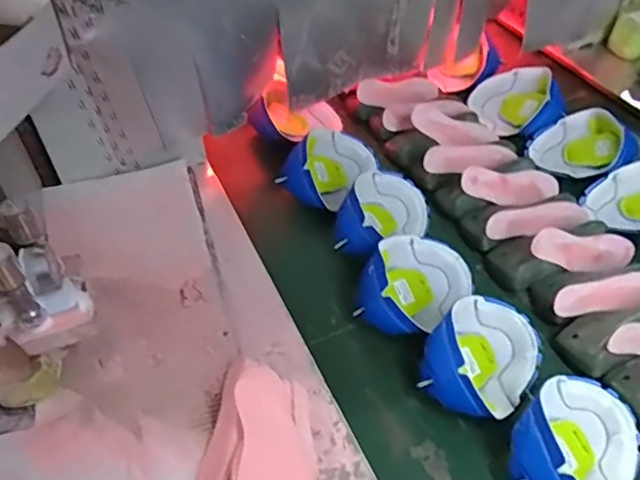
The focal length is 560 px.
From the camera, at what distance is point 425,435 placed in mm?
670

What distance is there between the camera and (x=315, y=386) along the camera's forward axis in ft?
2.23

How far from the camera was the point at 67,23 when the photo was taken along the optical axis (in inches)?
26.26

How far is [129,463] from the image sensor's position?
60.2 centimetres

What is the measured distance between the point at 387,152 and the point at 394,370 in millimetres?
423

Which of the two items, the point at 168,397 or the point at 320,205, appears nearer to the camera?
the point at 168,397

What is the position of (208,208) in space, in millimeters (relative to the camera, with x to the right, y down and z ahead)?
(-171, -49, 851)

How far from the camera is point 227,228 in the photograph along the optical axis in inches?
32.02

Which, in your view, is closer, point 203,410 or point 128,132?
point 203,410

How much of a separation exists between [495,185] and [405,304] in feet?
0.88

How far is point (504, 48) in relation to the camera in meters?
1.27

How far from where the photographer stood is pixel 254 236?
3.270 feet

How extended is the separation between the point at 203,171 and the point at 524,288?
1.803ft

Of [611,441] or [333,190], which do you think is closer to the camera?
[611,441]

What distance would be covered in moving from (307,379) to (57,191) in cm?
47.7

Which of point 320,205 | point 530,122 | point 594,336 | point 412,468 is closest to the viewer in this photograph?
point 412,468

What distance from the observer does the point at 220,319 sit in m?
0.72

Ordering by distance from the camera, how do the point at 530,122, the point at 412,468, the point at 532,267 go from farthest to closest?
the point at 530,122 > the point at 532,267 > the point at 412,468

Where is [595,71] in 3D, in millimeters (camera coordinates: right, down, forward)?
(585, -359, 1224)

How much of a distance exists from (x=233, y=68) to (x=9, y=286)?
483 millimetres

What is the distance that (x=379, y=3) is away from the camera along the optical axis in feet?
2.89

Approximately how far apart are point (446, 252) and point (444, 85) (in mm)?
478

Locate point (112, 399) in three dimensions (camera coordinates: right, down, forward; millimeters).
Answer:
(-253, 195, 667)
